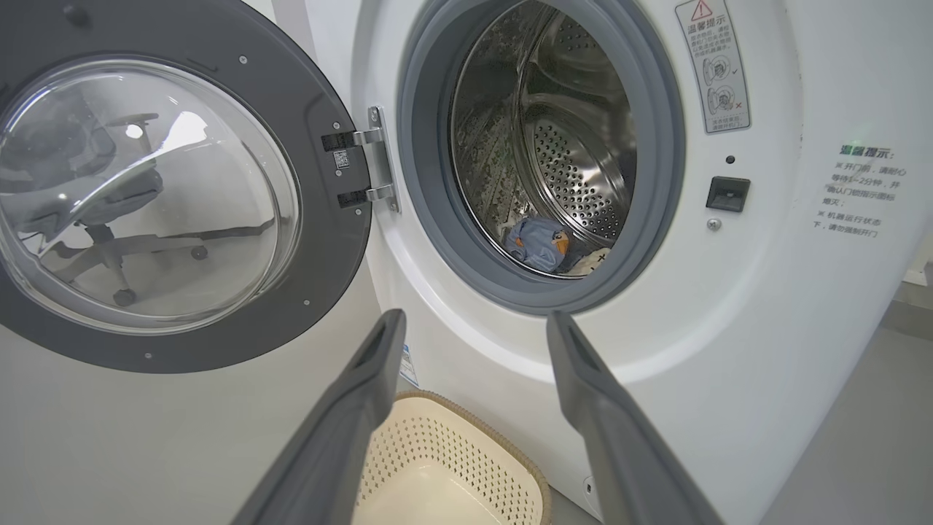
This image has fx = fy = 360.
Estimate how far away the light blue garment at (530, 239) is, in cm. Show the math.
True size ~ 8.2 cm
Edges: (509, 233), (558, 249)
Size in pixels = sqrt((558 - 509)**2 + (249 - 233)**2) = 52 px
Depth = focal length * true size / size in pixels = 360 * 8.2 / 52 = 56.8 cm
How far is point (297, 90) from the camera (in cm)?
39.3
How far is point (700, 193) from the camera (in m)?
0.242
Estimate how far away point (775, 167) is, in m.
0.204
